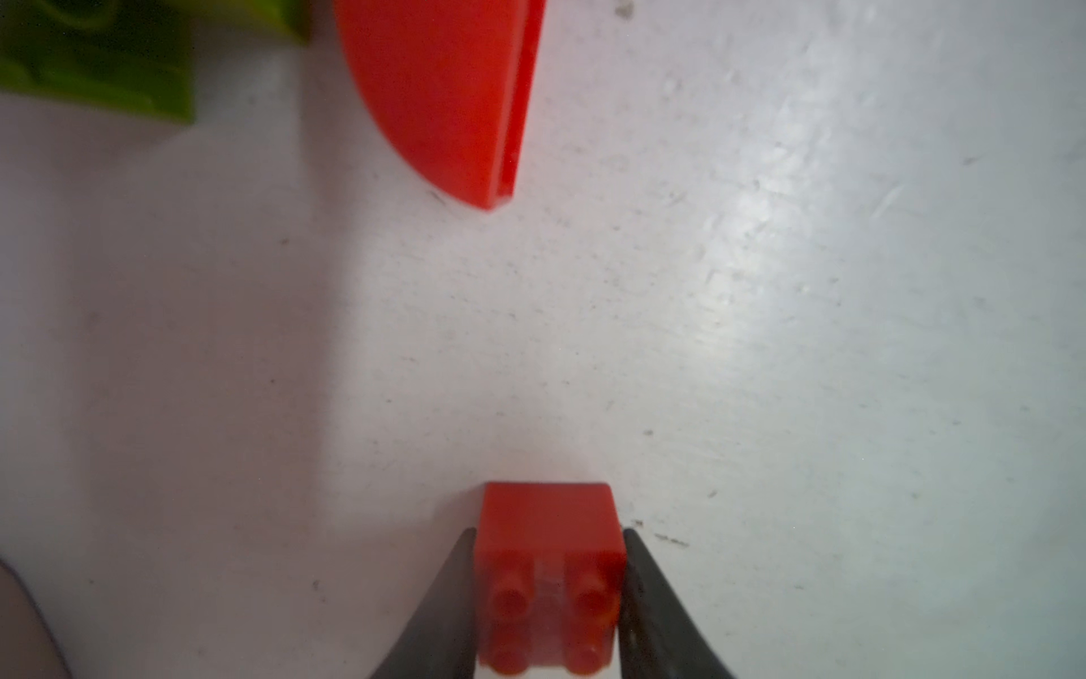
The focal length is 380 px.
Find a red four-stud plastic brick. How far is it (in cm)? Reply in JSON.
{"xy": [548, 541], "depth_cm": 7.8}
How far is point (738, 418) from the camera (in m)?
0.09
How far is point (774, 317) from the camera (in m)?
0.08
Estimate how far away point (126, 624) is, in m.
0.11
